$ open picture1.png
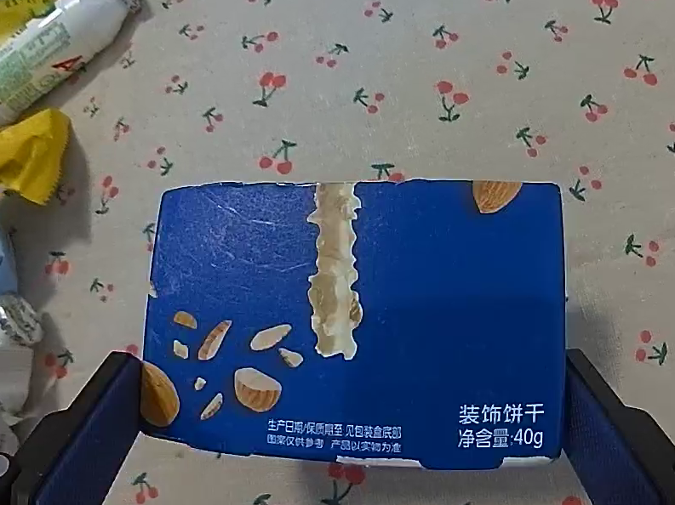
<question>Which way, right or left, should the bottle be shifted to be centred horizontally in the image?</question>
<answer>right</answer>
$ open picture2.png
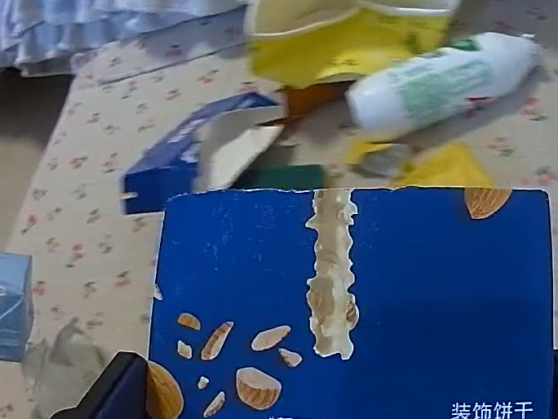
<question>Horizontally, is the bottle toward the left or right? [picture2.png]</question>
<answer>right</answer>
